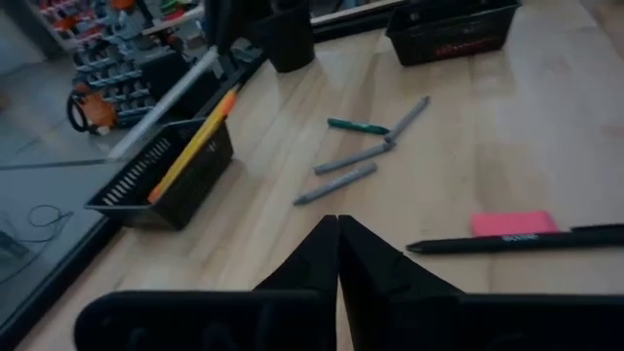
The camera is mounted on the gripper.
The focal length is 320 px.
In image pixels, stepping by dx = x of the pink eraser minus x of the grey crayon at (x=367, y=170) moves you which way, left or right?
Right.
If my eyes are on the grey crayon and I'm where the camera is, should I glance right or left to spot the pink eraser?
Right.
